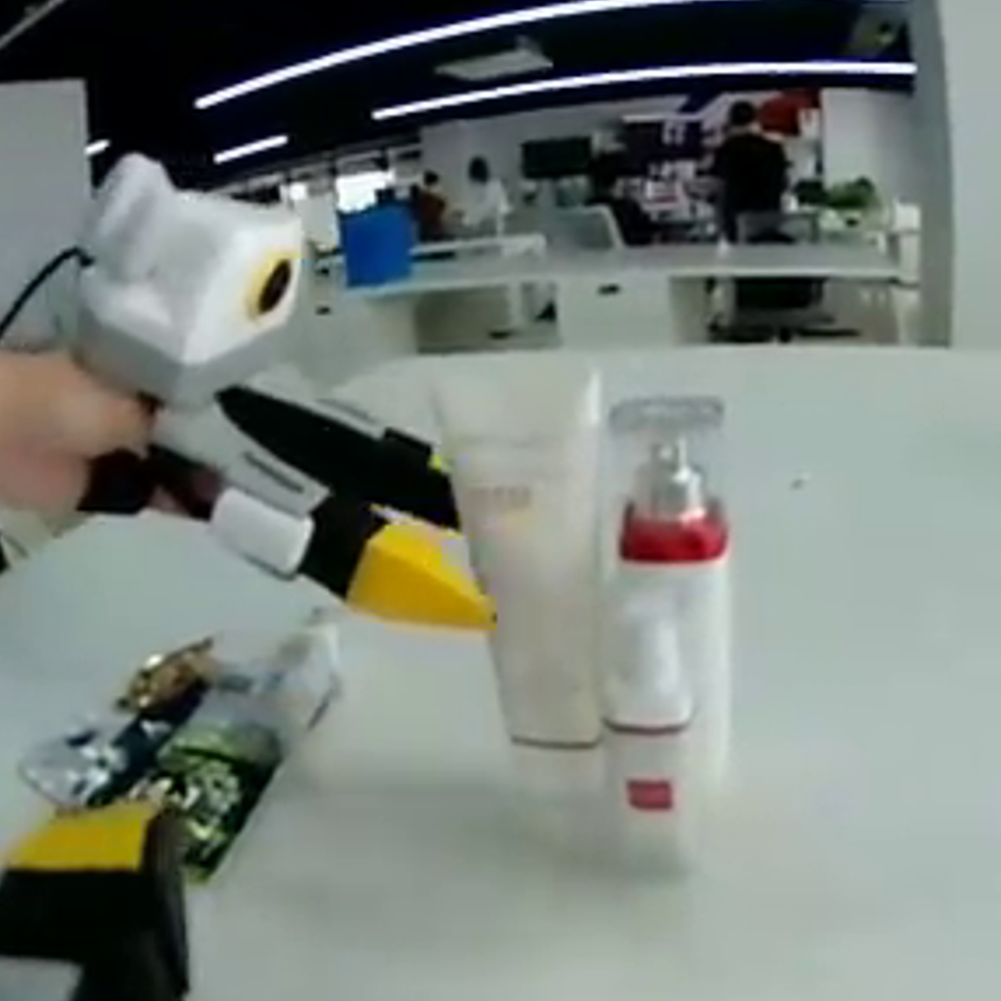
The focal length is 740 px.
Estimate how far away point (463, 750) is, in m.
0.328
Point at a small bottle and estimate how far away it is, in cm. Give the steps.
Location: (645, 701)
Edge pixels: (606, 740), (693, 737)
Span in the image = sqrt((693 - 606)^2 + (740 - 737)^2) = 87 px
Actual span ≈ 2.8 cm
Depth = focal length * actual span / span in the image = 740 * 2.8 / 87 = 23.8 cm
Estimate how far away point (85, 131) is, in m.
3.644
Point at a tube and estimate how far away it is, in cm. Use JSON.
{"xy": [519, 421], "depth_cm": 24.3}
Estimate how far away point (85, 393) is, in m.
0.205
